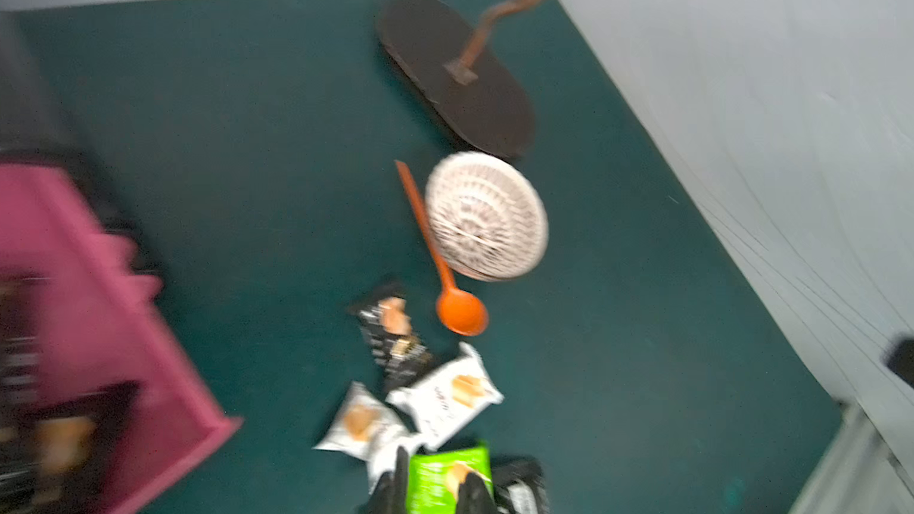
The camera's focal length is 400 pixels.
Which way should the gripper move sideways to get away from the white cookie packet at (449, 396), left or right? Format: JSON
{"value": "left"}
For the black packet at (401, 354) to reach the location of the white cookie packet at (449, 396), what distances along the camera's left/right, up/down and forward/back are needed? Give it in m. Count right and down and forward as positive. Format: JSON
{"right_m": 0.039, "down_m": 0.032, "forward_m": -0.003}
